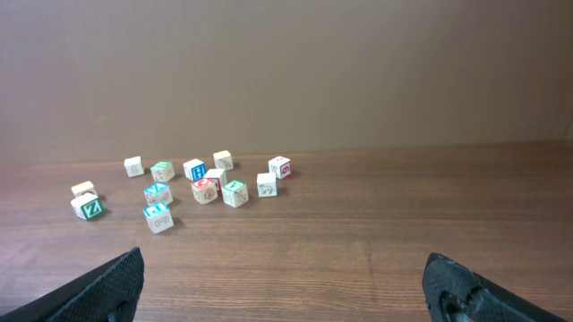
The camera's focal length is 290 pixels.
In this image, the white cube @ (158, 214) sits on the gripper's left.
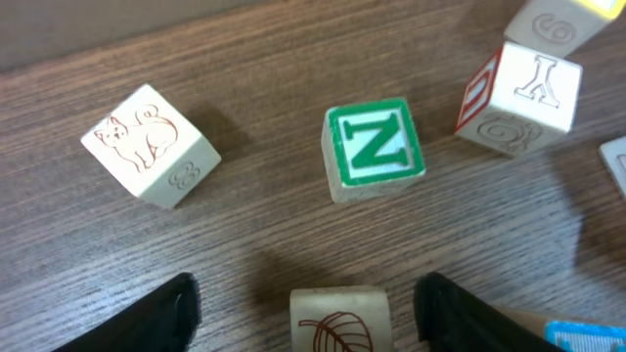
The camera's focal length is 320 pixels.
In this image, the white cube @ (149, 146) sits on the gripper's left.
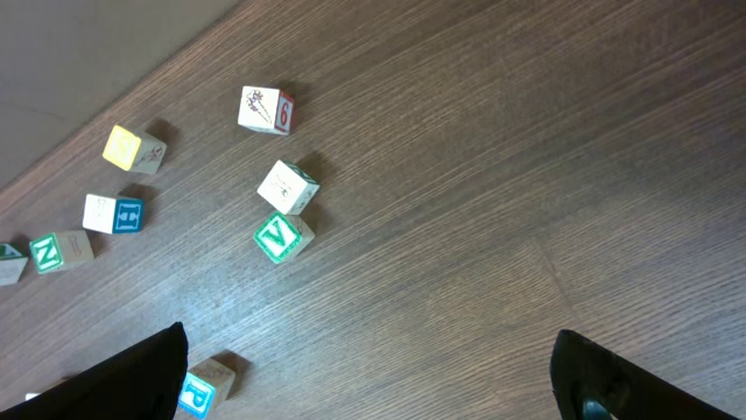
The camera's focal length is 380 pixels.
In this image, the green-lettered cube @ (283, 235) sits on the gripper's left.
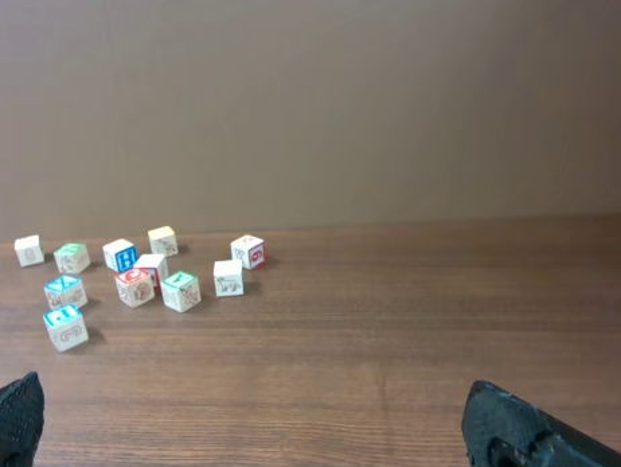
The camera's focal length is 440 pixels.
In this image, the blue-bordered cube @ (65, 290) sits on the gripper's left.
